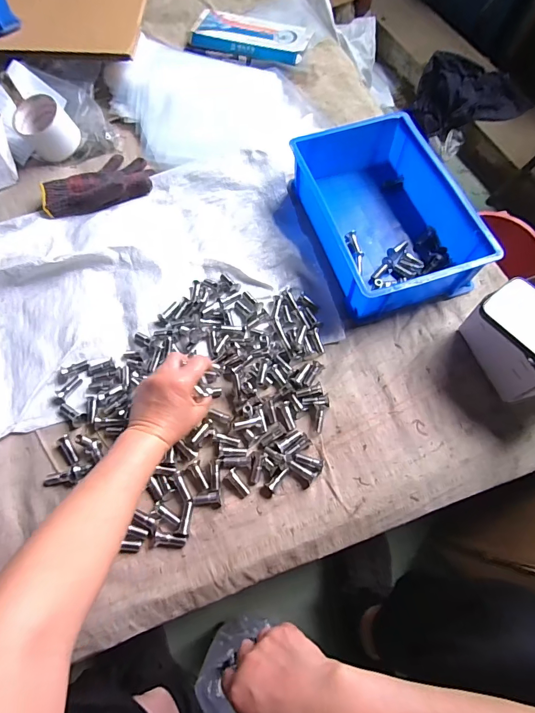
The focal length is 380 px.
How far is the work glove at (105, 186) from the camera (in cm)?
62.7
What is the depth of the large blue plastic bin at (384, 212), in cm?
57.2
